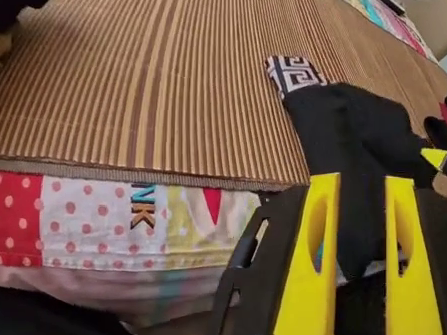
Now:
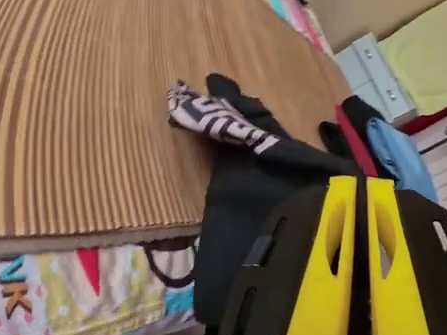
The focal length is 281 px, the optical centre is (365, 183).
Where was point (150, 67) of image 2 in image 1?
[266, 66]
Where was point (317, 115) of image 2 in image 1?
[423, 112]
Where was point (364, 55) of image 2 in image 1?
out of view
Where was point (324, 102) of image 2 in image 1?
[429, 101]
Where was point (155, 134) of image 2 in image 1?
[273, 115]
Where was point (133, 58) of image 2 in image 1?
[251, 59]
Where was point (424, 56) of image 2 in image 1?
out of view
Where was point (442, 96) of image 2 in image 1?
out of view
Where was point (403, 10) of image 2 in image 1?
out of view
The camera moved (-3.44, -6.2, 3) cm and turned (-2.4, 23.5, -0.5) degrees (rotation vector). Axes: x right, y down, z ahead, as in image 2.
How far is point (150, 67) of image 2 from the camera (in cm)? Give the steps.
Same point in image 1: (266, 66)
Lens distortion: too large to triangulate
Depth ≈ 31.3 cm
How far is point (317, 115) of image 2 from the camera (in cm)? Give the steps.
Same point in image 1: (423, 112)
Lens distortion: small
With the camera's turn undone = (423, 112) rotated by (2.4, -23.5, 0.5) degrees = (307, 99)
Disparity in y = 99 − 115 = -16 px
Pixels from centre = 99 − 183 = -84 px
Depth = (focal length × move down − pixels from centre × move ahead) ÷ disparity = (281 × (-6.2) − (-84) × 3) ÷ (-16) = (-1742.2 − (-252)) ÷ (-16) = -1490.2 ÷ (-16) = 93.1 cm
